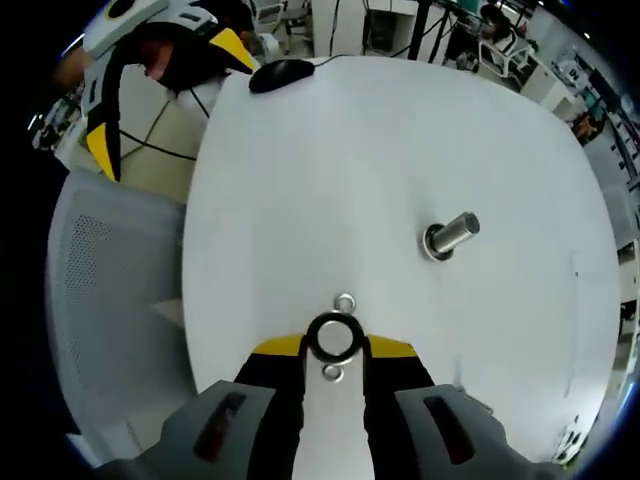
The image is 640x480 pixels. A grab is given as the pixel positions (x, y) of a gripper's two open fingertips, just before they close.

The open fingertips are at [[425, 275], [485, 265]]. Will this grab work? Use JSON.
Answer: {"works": false, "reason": "misses"}

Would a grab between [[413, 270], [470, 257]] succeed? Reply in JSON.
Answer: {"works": false, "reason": "slips"}

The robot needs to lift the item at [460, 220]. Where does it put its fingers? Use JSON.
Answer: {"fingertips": [[437, 204], [463, 268]]}

